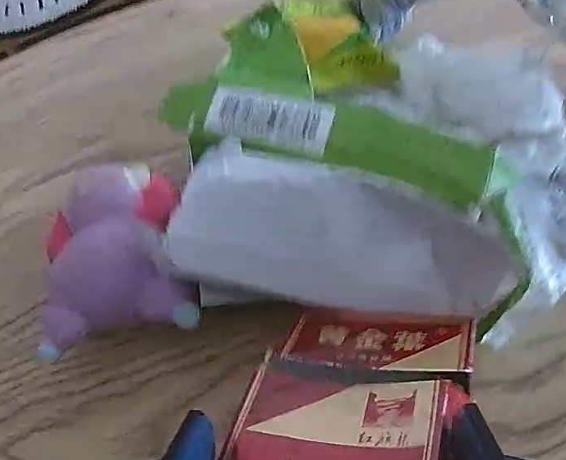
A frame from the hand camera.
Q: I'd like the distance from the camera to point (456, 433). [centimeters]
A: That's 10 centimeters.
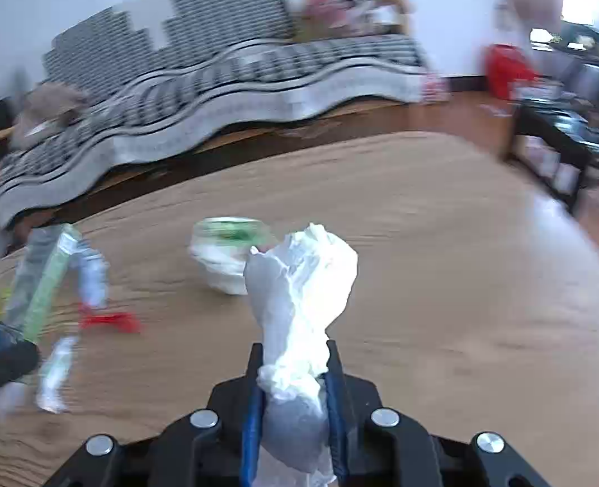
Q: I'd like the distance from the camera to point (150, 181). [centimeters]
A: That's 157 centimeters.
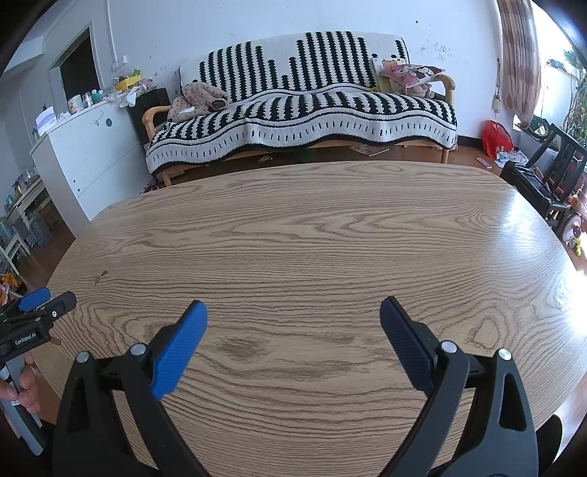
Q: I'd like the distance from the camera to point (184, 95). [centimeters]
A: That's 113 centimeters.
